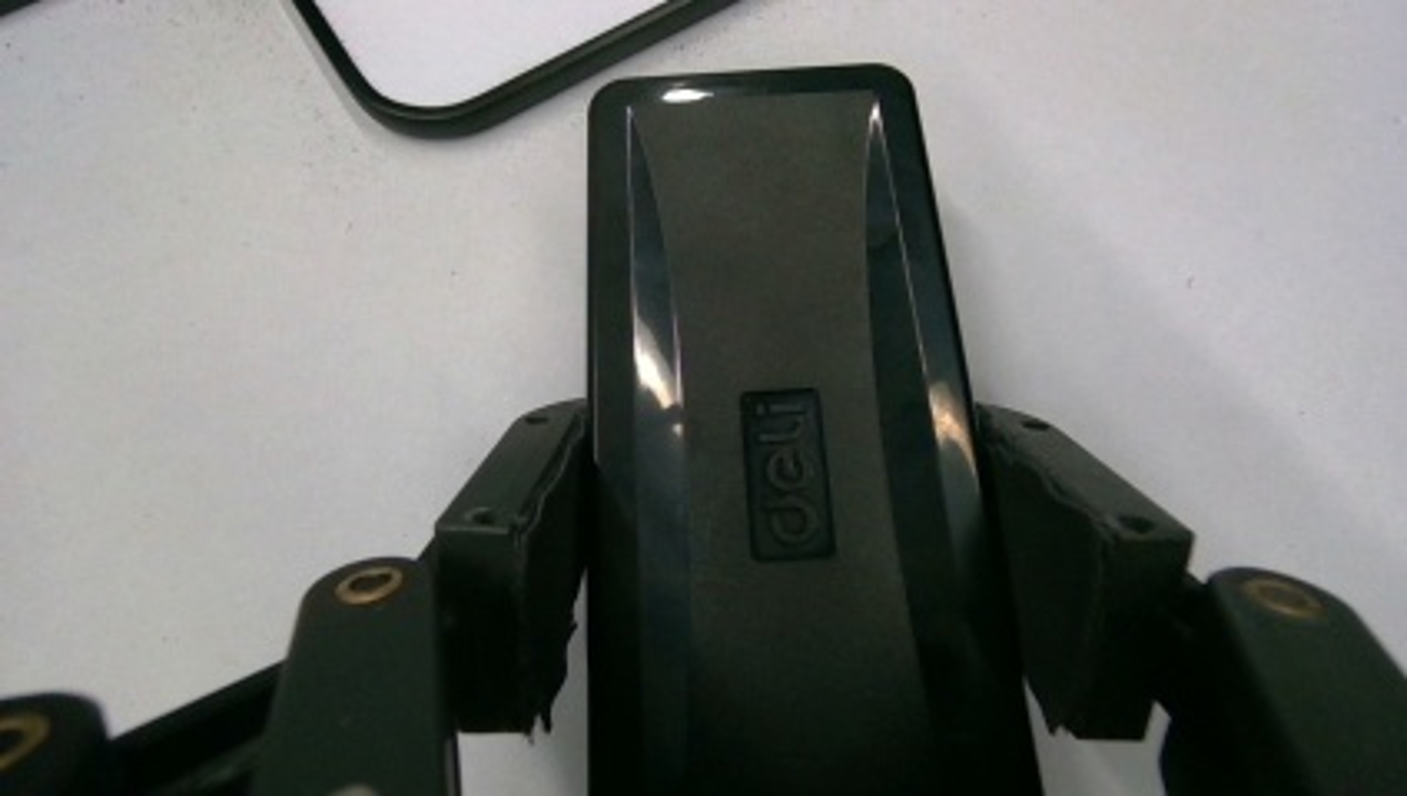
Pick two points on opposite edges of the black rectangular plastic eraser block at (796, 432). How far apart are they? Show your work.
Physical size ≈ 4.2 cm
Opposite edges: (595, 436), (970, 429)
Apparent size = √((970 - 595)² + (436 - 429)²) = 375 px
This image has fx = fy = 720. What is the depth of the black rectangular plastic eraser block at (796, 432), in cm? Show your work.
Distance from the camera = focal length × physical size / apparent size = 720 × 4.2 / 375 = 8.1 cm
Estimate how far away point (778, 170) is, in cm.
8.9
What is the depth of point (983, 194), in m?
0.13
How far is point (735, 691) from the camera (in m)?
0.07
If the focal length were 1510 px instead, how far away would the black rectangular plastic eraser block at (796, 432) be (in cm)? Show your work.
Distance from the camera = focal length × physical size / apparent size = 1510 × 4.2 / 375 = 16.9 cm
